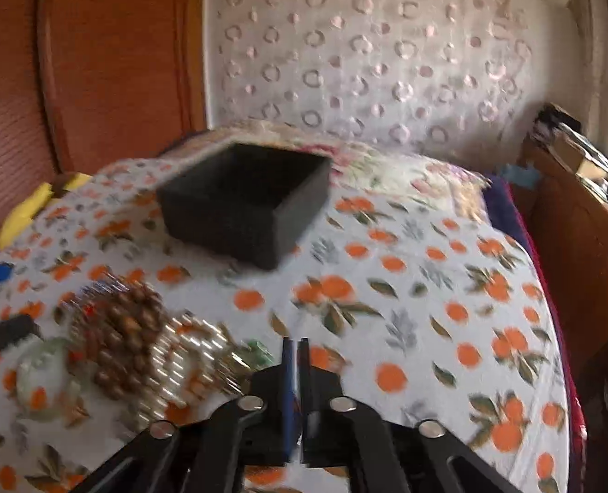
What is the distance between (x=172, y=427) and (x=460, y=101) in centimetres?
216.0

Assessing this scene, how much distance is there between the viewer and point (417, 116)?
5.786 feet

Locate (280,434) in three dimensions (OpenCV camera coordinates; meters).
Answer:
(-0.006, 0.051, 0.065)

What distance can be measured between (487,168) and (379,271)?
6.868ft

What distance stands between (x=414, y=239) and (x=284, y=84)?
2041mm

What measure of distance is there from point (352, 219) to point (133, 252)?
227 millimetres

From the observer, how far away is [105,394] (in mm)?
133

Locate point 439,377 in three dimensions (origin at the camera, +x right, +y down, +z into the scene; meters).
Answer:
(0.092, 0.085, 0.160)

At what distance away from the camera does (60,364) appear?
0.464ft

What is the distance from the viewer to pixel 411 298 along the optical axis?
0.21 metres

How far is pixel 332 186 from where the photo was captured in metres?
0.35

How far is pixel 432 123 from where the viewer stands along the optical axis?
68.67 inches

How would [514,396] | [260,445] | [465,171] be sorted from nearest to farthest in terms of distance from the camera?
[260,445] → [514,396] → [465,171]

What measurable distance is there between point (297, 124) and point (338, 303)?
2.12m

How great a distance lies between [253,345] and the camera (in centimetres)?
17.6

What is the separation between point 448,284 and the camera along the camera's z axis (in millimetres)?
230

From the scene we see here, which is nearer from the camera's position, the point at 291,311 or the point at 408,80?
the point at 291,311

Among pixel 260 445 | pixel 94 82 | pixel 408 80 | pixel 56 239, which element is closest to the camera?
pixel 260 445

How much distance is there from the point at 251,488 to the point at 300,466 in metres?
0.03

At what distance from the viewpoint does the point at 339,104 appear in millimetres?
1888

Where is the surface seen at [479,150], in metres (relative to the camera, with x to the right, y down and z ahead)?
(1.271, -0.729, 1.699)

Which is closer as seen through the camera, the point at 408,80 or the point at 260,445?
the point at 260,445

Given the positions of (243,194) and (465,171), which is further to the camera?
(465,171)
